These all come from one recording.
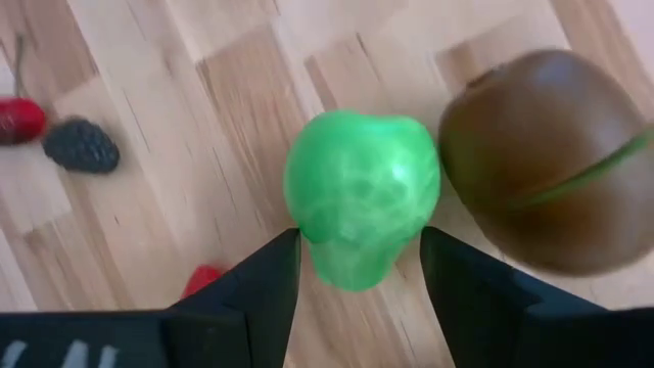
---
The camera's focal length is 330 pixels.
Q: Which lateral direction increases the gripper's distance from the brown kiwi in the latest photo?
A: left
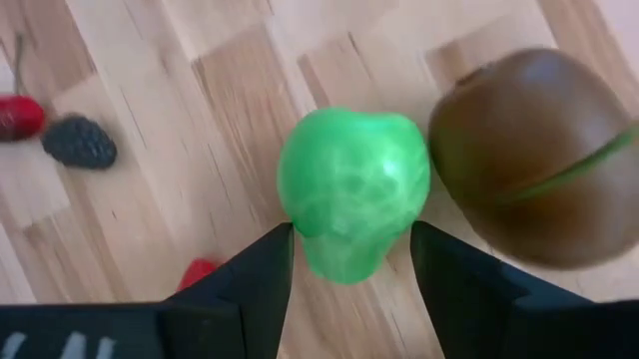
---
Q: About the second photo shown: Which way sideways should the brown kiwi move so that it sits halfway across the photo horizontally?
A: left
